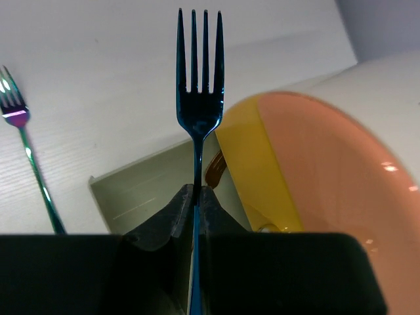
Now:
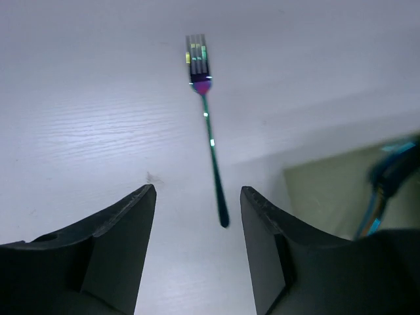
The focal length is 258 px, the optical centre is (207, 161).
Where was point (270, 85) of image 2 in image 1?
[94, 110]
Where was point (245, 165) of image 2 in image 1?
[79, 189]
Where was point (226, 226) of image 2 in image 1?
hidden
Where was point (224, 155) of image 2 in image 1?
[55, 183]
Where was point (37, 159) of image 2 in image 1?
out of view
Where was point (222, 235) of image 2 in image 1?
hidden
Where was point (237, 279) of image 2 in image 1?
hidden
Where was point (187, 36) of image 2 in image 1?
out of view
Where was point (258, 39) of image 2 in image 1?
[75, 68]
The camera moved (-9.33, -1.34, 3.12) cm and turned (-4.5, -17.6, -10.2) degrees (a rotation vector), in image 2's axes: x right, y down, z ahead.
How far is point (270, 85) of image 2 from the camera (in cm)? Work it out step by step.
Same point in image 1: (94, 110)
Lens distortion: small
With the camera's turn undone = (94, 110) rotated by (4.5, 17.6, 10.2) degrees = (190, 82)
Disparity in x = 190 − 270 = -80 px
Pixels from centre = 190 − 207 = -17 px
Depth = (focal length × move right − pixels from centre × move ahead) ÷ disparity = (258 × (-9.33) − (-17) × 3.12) ÷ (-80) = (-2407.14 − (-53.04)) ÷ (-80) = -2354.1 ÷ (-80) = 29.4 cm
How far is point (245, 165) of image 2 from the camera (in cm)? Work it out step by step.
Same point in image 1: (79, 189)
Lens distortion: small
With the camera's turn undone = (79, 189) rotated by (4.5, 17.6, 10.2) degrees = (166, 153)
Disparity in x = 166 − 245 = -79 px
Pixels from centre = 166 − 207 = -41 px
Depth = (focal length × move right − pixels from centre × move ahead) ÷ disparity = (258 × (-9.33) − (-41) × 3.12) ÷ (-79) = (-2407.14 − (-127.92)) ÷ (-79) = -2279.22 ÷ (-79) = 28.9 cm
